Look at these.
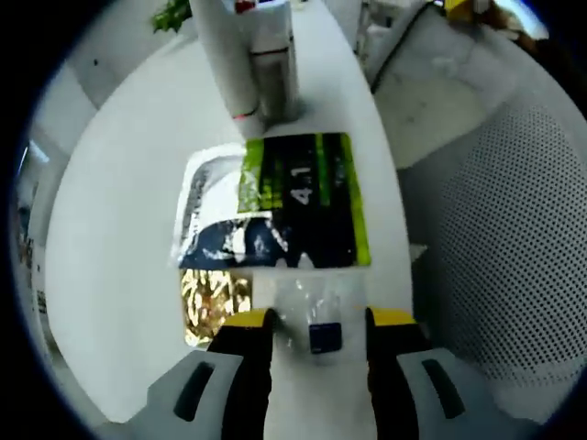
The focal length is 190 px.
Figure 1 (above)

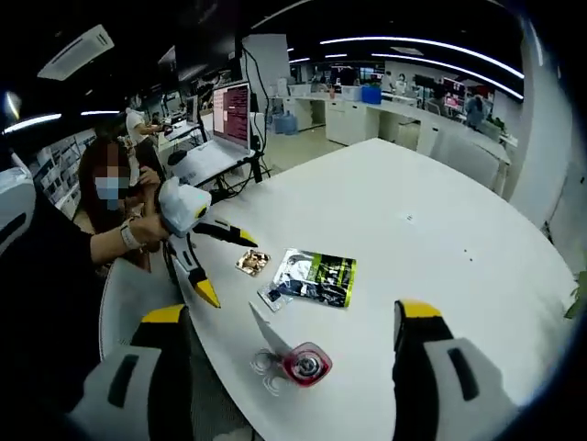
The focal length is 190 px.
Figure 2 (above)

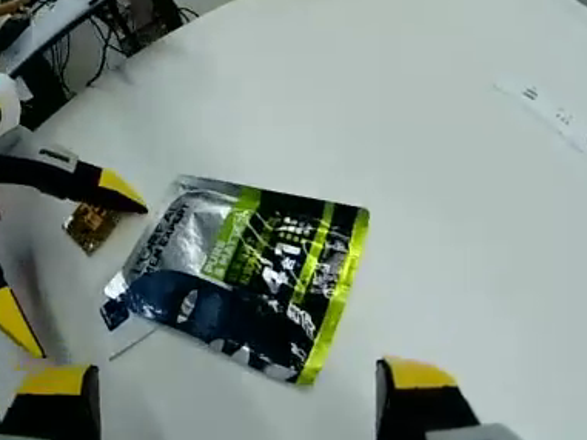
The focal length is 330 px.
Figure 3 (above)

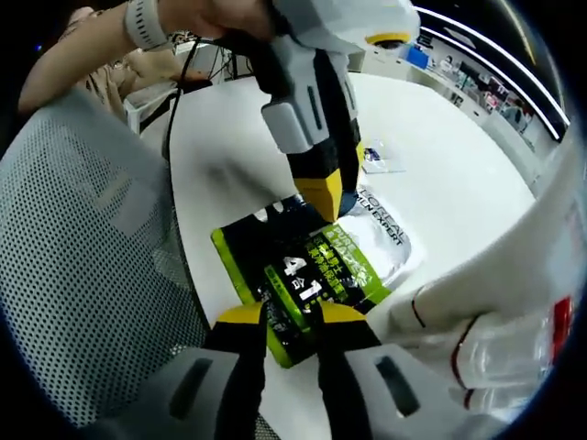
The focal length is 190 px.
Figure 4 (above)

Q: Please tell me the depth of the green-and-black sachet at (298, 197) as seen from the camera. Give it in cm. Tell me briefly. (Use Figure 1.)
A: 14.5 centimetres, roughly.
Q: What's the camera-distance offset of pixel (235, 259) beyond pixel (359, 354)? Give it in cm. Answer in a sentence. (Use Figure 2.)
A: Pixel (235, 259) is farther by 18.9 centimetres.
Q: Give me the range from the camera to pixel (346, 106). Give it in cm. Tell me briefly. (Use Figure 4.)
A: Depth: 11.8 centimetres.
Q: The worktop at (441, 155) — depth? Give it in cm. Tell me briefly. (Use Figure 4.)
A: Depth: 25.0 centimetres.
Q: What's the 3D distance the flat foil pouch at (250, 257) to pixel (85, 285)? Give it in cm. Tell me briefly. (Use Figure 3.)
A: Approximately 14.2 centimetres.
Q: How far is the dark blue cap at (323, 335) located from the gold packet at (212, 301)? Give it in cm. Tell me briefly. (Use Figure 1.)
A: Approximately 8.4 centimetres.
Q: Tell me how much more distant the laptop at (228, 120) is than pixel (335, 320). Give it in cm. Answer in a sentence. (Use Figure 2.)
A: My estimate is 29.5 centimetres.
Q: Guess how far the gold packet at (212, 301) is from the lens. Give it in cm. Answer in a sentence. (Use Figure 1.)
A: The camera is 12.4 centimetres from the gold packet at (212, 301).
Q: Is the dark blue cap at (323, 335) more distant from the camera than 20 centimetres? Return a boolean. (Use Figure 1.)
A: False
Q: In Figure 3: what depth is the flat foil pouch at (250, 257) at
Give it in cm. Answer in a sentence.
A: The flat foil pouch at (250, 257) sits about 20.7 centimetres away.
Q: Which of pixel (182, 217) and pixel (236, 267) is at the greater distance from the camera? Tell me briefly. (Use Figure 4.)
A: Probably pixel (182, 217).
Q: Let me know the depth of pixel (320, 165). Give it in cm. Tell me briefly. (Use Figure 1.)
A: Close to 15.3 centimetres.
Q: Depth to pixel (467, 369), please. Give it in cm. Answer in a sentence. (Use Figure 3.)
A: It's roughly 15.0 centimetres from the lens.
